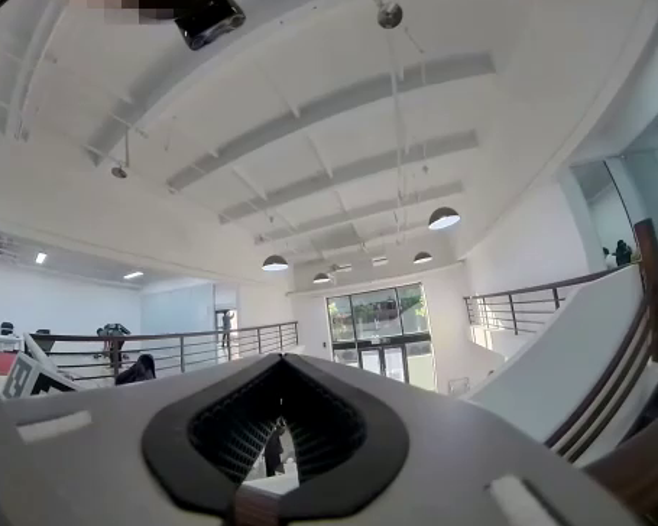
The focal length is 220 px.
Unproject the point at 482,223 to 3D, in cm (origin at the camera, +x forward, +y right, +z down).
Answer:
(346.9, 262.7, -64.6)

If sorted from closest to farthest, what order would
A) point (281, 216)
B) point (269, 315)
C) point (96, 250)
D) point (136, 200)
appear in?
point (96, 250) < point (136, 200) < point (281, 216) < point (269, 315)

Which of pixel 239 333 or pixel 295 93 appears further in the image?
pixel 239 333

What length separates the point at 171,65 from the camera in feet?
3.38

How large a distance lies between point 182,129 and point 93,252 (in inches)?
66.20

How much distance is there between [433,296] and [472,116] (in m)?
4.13

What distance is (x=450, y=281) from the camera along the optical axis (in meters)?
5.26

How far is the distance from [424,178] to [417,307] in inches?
130.12

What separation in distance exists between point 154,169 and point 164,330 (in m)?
3.87

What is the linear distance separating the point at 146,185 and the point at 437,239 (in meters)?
5.91

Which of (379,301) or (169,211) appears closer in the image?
(169,211)

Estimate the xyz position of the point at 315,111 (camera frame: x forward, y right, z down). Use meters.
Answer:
(1.962, -0.081, -1.526)

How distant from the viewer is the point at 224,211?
11.519ft

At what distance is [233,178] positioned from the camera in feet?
8.96

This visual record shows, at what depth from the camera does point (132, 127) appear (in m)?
1.19

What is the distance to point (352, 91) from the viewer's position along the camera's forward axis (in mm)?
1826

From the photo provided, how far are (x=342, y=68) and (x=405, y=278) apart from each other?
468.6cm

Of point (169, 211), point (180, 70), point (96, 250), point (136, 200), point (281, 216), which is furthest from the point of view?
point (281, 216)

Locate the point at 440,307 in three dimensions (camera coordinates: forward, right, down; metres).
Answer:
(5.266, 2.755, 1.075)

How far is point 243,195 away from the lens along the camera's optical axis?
3171 millimetres

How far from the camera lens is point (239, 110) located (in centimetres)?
175.7

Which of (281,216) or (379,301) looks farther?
(379,301)

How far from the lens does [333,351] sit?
5.84 m
